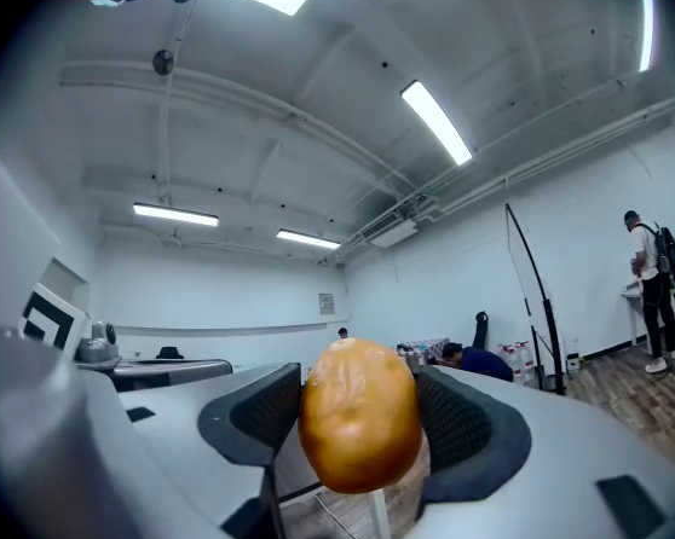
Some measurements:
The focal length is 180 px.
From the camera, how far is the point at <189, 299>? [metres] 3.2
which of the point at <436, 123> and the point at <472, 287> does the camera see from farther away point at <472, 287>
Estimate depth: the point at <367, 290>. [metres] 4.8
